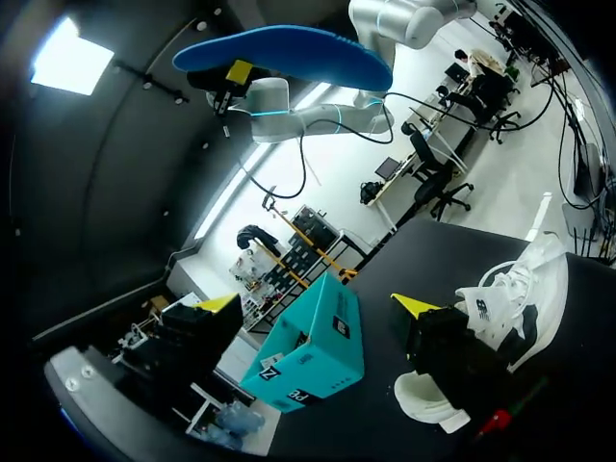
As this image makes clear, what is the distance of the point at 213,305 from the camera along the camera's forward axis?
3.03 inches

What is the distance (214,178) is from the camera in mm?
3236

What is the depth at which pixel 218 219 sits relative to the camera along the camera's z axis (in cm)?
360.8

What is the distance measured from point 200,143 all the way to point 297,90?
1.807 metres

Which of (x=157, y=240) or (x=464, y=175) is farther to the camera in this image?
(x=157, y=240)

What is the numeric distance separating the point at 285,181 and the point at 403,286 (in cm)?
295.5

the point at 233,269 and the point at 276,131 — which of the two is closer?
the point at 276,131

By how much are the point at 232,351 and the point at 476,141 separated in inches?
212.27

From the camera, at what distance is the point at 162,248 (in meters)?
3.131

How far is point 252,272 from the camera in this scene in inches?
140.68

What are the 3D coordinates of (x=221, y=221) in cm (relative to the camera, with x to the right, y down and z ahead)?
(-172.5, -8.7, 359.2)

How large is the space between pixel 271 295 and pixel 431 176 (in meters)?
3.001

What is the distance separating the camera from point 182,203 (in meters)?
3.296

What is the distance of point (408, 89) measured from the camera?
2624 millimetres

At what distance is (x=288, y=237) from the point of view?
3.343m

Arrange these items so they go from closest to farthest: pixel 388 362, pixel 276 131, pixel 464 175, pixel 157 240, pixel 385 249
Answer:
pixel 388 362 → pixel 276 131 → pixel 385 249 → pixel 464 175 → pixel 157 240

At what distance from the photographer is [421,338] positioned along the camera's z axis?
6.4 centimetres

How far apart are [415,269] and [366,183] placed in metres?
2.572

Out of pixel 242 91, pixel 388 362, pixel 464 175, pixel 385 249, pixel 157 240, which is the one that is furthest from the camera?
pixel 157 240

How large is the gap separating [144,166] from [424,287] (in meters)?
3.341

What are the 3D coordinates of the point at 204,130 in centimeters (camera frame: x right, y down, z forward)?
(-172.1, -152.9, 263.9)

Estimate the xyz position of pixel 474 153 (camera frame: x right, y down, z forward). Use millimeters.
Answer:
(2503, -1125, 2231)
